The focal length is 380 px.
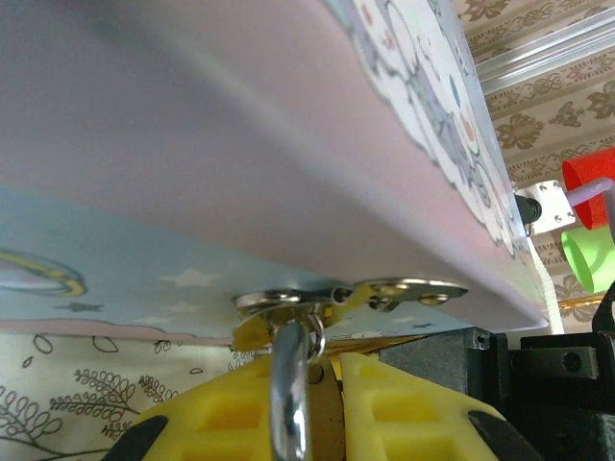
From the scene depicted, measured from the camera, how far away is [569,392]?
11.5 centimetres

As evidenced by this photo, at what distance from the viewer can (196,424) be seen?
0.062 m

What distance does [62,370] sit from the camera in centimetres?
7.7

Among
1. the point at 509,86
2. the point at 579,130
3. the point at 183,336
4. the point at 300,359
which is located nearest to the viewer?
the point at 300,359

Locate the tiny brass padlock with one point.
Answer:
[329, 408]

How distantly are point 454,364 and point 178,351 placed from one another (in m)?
0.086

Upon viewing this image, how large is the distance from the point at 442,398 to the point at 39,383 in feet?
0.254

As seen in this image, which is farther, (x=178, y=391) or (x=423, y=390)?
(x=178, y=391)

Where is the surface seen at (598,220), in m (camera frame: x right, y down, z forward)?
(0.299, -0.011, 0.386)

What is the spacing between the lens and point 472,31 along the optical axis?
588mm

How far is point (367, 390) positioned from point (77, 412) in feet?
0.199

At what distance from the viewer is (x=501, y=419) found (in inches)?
2.38

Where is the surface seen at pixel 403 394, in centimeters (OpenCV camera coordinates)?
(1.8, 3.1, 7.1)

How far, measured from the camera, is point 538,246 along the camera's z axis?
22.51 inches

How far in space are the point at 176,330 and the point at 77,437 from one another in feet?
0.091

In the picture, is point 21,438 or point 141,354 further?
point 141,354

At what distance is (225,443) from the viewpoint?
0.194 feet

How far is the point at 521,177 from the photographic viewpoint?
614 millimetres
